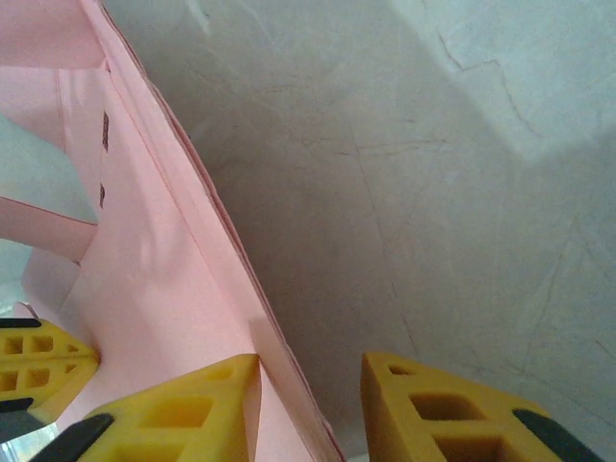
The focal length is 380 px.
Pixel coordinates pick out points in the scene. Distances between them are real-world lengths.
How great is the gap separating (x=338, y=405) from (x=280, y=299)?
39 mm

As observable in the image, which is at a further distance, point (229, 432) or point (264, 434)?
point (264, 434)

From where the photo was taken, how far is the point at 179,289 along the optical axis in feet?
0.547

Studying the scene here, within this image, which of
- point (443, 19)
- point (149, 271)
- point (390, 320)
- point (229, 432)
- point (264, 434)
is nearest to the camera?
point (229, 432)

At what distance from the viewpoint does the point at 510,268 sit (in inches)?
3.34

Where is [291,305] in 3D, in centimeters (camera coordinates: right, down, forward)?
(-0.4, 2.5, 12.7)

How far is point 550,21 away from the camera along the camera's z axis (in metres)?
0.074

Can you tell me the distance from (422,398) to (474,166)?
52 mm

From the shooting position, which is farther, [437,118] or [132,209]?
[132,209]

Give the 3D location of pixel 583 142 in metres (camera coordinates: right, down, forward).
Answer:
(0.055, -0.018, 0.073)

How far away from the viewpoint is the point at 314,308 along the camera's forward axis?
0.398ft

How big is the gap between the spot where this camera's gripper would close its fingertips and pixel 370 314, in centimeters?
2.7

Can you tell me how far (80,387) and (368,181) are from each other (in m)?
0.210

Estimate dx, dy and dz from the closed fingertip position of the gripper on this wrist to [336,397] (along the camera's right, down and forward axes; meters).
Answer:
(0.009, 0.018, 0.029)

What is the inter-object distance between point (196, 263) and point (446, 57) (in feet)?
0.384

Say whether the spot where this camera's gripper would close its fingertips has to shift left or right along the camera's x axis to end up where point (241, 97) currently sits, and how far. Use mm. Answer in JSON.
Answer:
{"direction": "left", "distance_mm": 22}

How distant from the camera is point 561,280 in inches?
3.12

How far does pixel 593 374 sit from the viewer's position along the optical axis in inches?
3.09

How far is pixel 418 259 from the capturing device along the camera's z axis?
0.098 metres

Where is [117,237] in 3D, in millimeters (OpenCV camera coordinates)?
(-95, 3, 192)

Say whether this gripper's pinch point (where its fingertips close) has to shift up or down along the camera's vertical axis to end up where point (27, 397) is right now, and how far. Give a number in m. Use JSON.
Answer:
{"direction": "down", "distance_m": 0.048}

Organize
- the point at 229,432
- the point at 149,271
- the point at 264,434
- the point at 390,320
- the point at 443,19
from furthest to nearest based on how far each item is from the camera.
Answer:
the point at 149,271 > the point at 264,434 > the point at 390,320 > the point at 443,19 > the point at 229,432

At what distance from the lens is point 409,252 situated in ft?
0.324

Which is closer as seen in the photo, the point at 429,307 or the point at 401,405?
the point at 401,405

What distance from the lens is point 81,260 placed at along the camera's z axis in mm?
225

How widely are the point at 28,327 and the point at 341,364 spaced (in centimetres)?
18.8

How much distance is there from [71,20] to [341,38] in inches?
4.87
